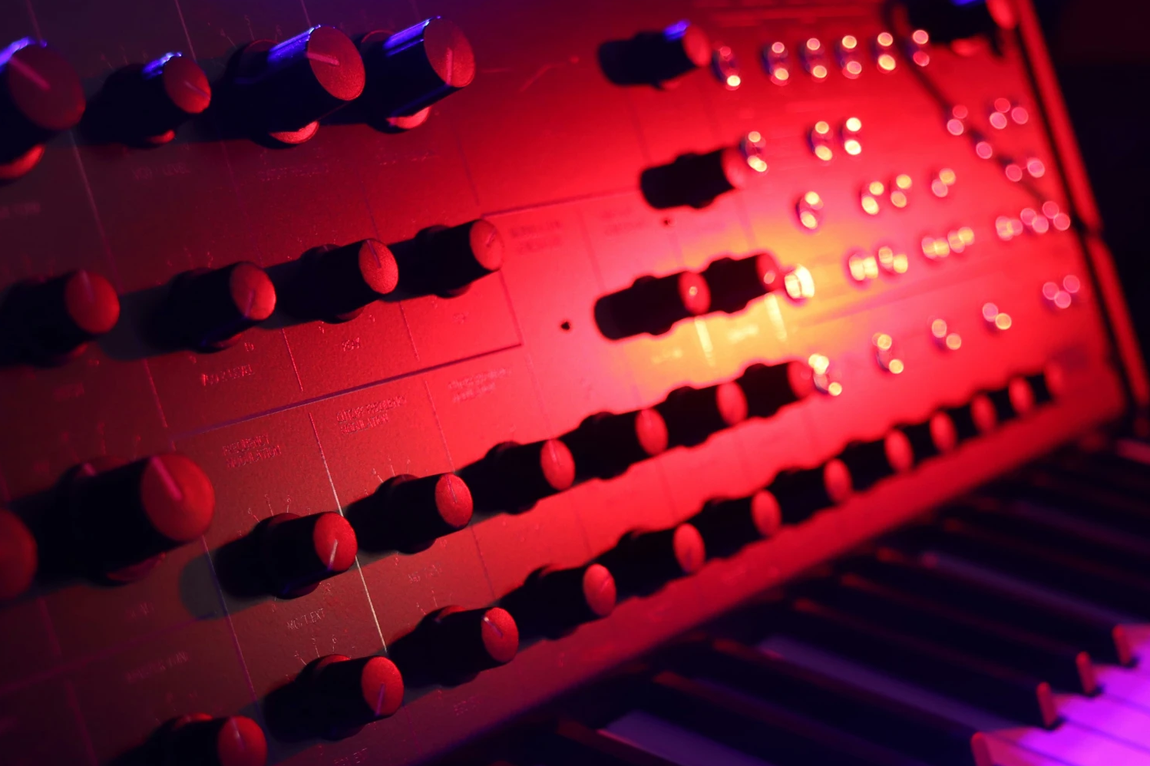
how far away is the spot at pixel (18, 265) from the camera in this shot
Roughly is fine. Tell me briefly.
Maybe 33 centimetres.

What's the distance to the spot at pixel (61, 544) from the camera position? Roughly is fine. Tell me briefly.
Estimated at 33 centimetres.

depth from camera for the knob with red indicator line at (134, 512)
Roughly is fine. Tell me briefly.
Estimated at 31 centimetres.

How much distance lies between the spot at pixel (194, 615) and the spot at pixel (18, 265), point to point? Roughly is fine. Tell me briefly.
It comes to 8 centimetres.

